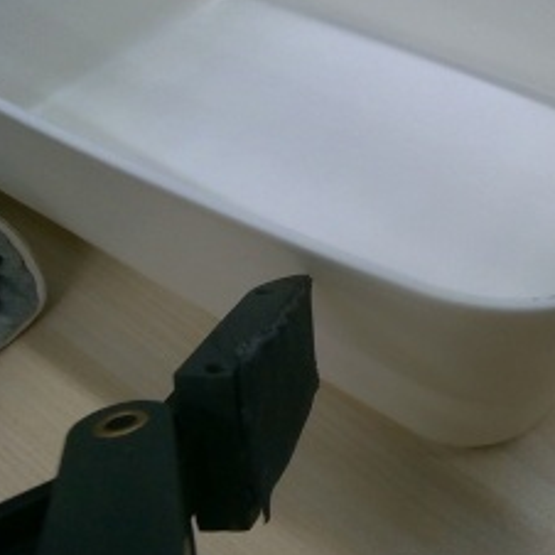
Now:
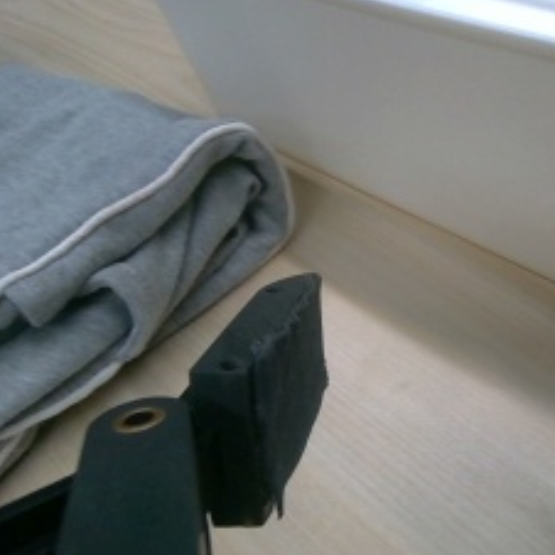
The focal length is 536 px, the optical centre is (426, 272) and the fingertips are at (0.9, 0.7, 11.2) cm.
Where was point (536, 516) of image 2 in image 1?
out of view
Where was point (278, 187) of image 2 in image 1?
[15, 260]
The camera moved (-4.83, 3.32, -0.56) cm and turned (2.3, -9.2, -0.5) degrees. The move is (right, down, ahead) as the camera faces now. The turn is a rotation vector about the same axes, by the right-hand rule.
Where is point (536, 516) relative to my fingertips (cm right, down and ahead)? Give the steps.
Same point in image 1: out of view, so can't triangulate
Depth ~ 14.3 cm
Right of the camera = (x - centre x) * depth / focal length = (536 - 426) * 14.3 / 536 = 2.9 cm
Down from the camera = (y - centre y) * depth / focal length = (516 - 272) * 14.3 / 536 = 6.5 cm
From the fingertips = (right, down, depth) - fingertips = (2.9, 6.5, 14.3) - (0.9, 0.7, 11.2) = (2.0, 5.8, 3.1) cm
Is that point where the fingertips would close? no
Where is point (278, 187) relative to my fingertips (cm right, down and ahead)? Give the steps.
Same point in image 1: (15, 260)
Lens distortion: small
With the camera's turn undone = (15, 260) rotated by (-2.3, 9.2, 0.5) degrees = (138, 279)
Shift in x = 138 - 278 = -140 px
Pixels from centre = 138 - 426 = -288 px
Depth = (focal length * move right - pixels from centre * move ahead) / shift = (536 * (-4.83) - (-288) * (-0.56)) / (-140) = (-2588.88 - 161.28) / (-140) = -2750.16 / (-140) = 19.6 cm
Right of the camera = (x - centre x) * depth / focal length = (278 - 426) * 19.6 / 536 = -5.4 cm
Down from the camera = (y - centre y) * depth / focal length = (187 - 272) * 19.6 / 536 = -3.1 cm
From the fingertips = (right, down, depth) - fingertips = (-5.4, -3.1, 19.6) - (0.9, 0.7, 11.2) = (-6.3, -3.8, 8.4) cm
Is that point where the fingertips would close? no
